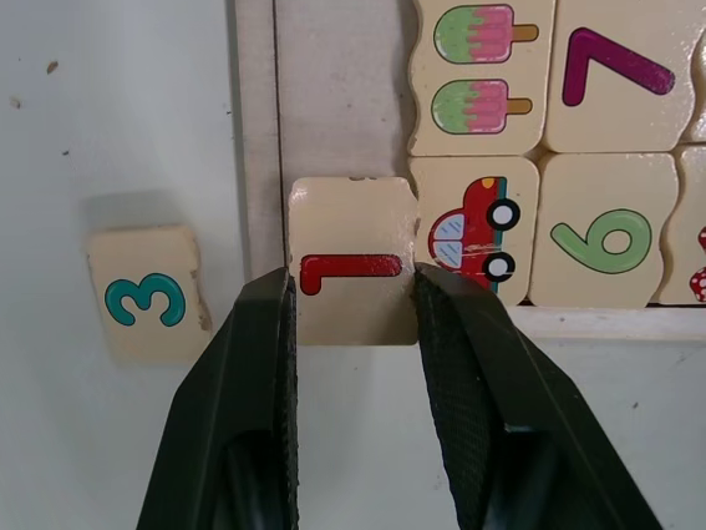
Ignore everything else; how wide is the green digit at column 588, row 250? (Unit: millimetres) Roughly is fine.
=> 18 mm.
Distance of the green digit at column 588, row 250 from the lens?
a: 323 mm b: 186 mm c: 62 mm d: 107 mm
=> d: 107 mm
